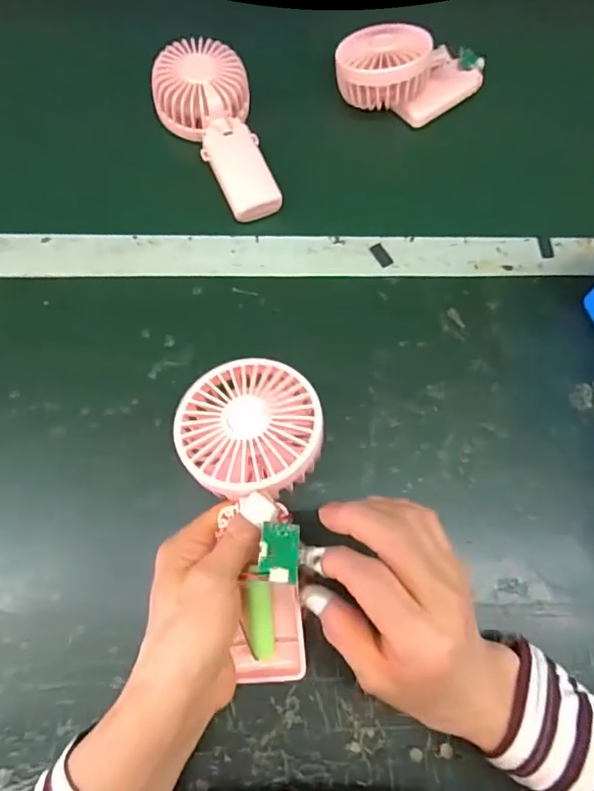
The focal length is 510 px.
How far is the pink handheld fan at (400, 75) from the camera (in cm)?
49.0
